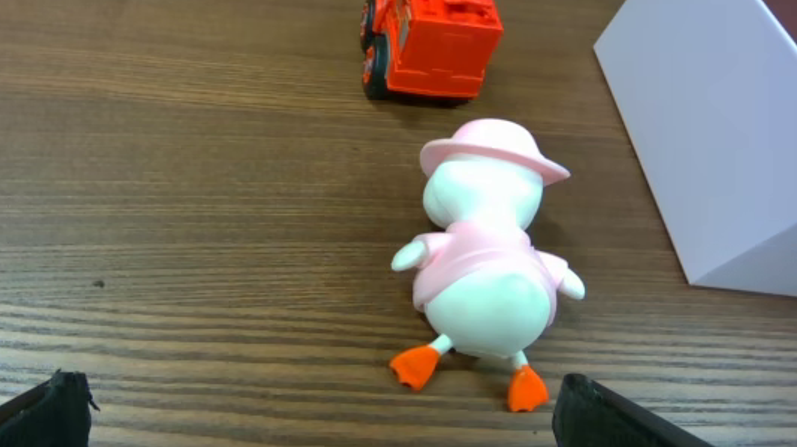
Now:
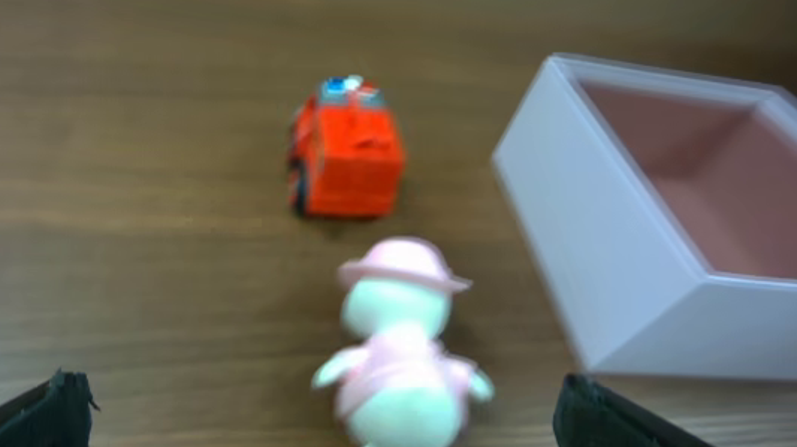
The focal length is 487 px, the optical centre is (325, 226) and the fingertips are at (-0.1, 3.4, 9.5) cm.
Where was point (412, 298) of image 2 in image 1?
[505, 182]
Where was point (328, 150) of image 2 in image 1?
[414, 13]
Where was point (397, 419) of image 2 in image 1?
[482, 307]
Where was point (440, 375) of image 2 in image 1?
[534, 265]
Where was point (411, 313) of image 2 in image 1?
[504, 197]
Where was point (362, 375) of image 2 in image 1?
[445, 261]
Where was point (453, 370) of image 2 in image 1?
[547, 262]
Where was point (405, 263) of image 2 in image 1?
[500, 143]
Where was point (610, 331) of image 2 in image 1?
[714, 246]
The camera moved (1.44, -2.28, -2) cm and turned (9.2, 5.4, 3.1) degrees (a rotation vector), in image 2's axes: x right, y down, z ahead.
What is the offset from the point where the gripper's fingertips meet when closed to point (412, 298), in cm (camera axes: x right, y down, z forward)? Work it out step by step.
Match in image 1: (505, 182)
Lens distortion: small
With the camera's turn undone = (505, 182) rotated by (-9.2, -5.4, -3.1) degrees = (453, 252)
Parallax in y = 252 − 298 = -46 px
Pixels from centre = 252 − 226 = 26 px
Depth = (focal length × move down − pixels from centre × move ahead) / parallax = (487 × (-2.28) − 26 × (-2)) / (-46) = (-1110.36 − (-52)) / (-46) = -1058.36 / (-46) = 23.0 cm
Right of the camera = (x − centre x) × depth / focal length = (412 − 325) × 23.0 / 487 = 4.1 cm
Down from the camera = (y − centre y) × depth / focal length = (298 − 226) × 23.0 / 487 = 3.4 cm
Offset = (right, down, depth) − fingertips = (4.1, 3.4, 23.0) − (-0.1, 3.4, 9.5) = (4.2, 0.0, 13.5) cm
Between the fingers? no
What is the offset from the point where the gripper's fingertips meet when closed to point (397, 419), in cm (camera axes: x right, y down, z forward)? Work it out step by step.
Match in image 1: (482, 307)
Lens distortion: small
With the camera's turn undone = (482, 307) rotated by (-9.2, -5.4, -3.1) degrees = (444, 379)
Parallax in x = 444 − 397 = 47 px
Pixels from centre = 444 − 325 = 119 px
Depth = (focal length × move right − pixels from centre × move ahead) / parallax = (487 × 1.44 − 119 × (-2)) / 47 = (701.28 − (-238)) / 47 = 939.28 / 47 = 20.0 cm
Right of the camera = (x − centre x) × depth / focal length = (397 − 325) × 20.0 / 487 = 3.0 cm
Down from the camera = (y − centre y) × depth / focal length = (419 − 226) × 20.0 / 487 = 7.9 cm
Offset = (right, down, depth) − fingertips = (3.0, 7.9, 20.0) − (-0.1, 3.4, 9.5) = (3.1, 4.5, 10.5) cm
Between the fingers? no
